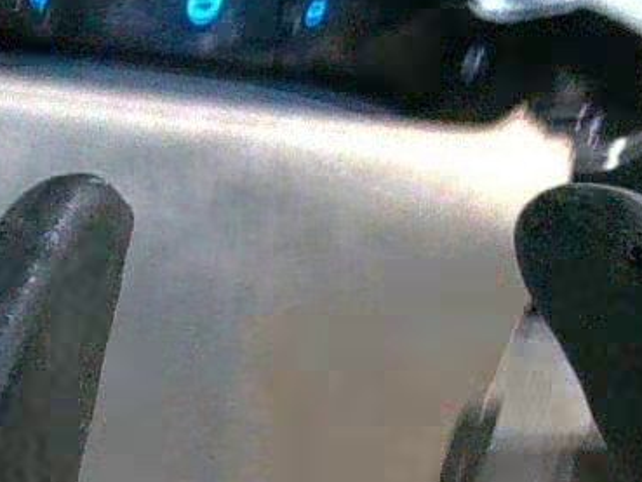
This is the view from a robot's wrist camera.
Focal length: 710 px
What's the z-distance of the point at [232, 234] from the camera? [mm] No need to be exact. Roughly 222 mm
How far away does the point at [327, 152] sit from the point where this was shot? [mm] No need to be exact. Roughly 222 mm
Would the point at [606, 425] be more than 180 mm from the camera in this shot? True or false? False
The point at [543, 310] nearer to the lens than the point at [202, 112]? True or false? True
I'm wondering how far the point at [475, 195] is from the point at [232, 234]. [mm] No need to be exact. Roughly 77 mm
So how far away from us is the point at [326, 307] in this picture? [mm] No need to be exact. Roughly 231 mm
